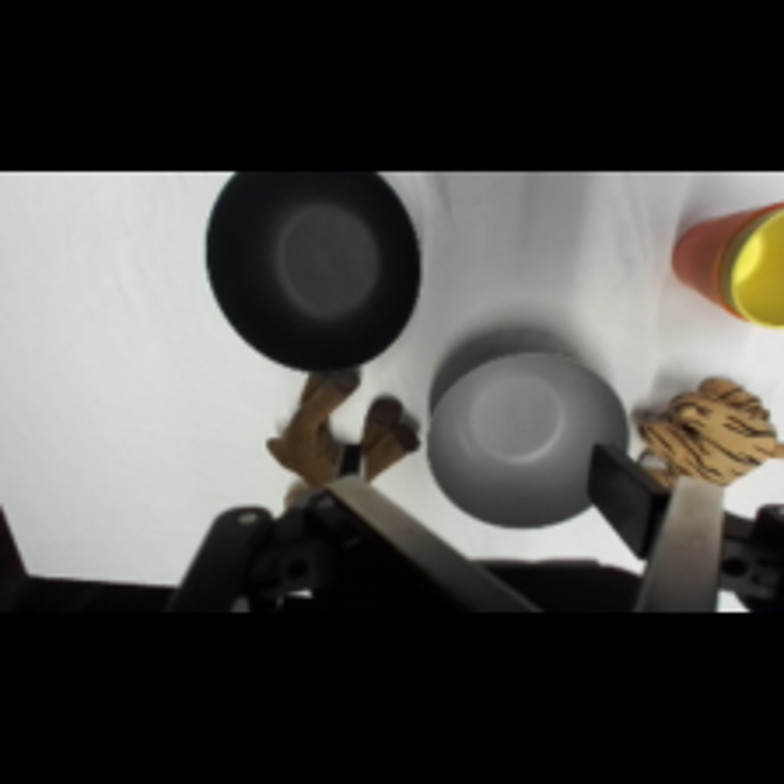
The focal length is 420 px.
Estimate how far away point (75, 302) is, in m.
0.433
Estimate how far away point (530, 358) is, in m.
0.401
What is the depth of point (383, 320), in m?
0.382
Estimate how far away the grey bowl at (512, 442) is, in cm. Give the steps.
Physical span ~ 16.9 cm
Opposite edges: (477, 515), (572, 363)
Span in the image = sqrt((572 - 477)**2 + (515 - 363)**2) = 179 px
Distance from the camera = focal length * physical span / span in the image = 420 * 16.9 / 179 = 39.7 cm
